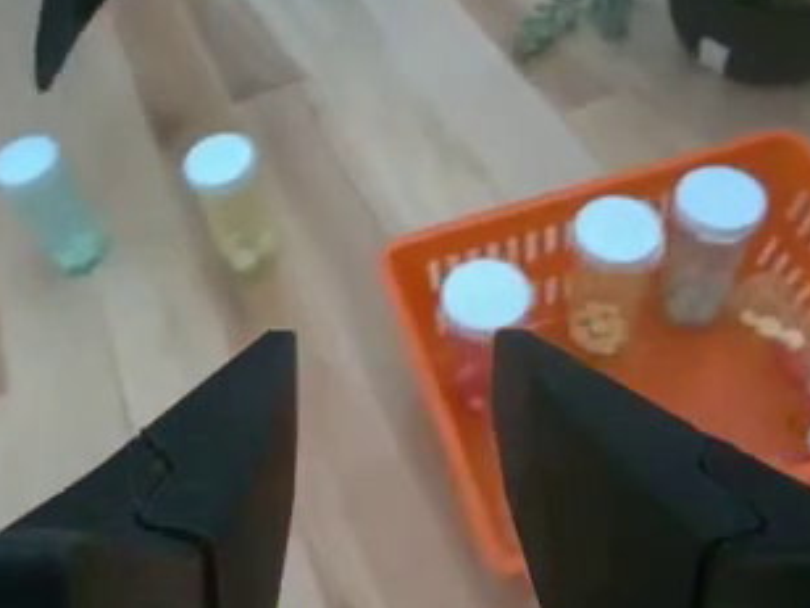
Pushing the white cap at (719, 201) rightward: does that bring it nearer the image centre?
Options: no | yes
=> no
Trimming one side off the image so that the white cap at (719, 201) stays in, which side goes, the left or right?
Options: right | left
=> left
